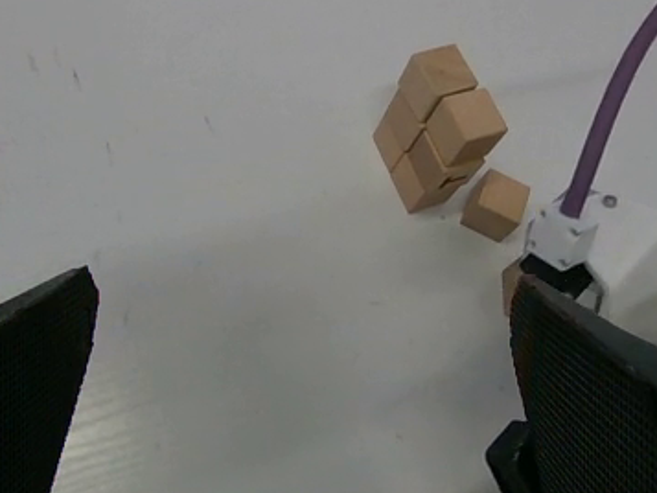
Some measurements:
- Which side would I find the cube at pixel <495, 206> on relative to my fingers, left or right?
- Right for the cube at pixel <495, 206>.
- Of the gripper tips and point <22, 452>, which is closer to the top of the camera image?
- The gripper tips are closer to the top edge than point <22, 452>.
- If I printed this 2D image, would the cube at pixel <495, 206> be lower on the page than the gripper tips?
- No.
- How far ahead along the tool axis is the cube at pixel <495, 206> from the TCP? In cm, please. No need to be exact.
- The cube at pixel <495, 206>: 20 centimeters.
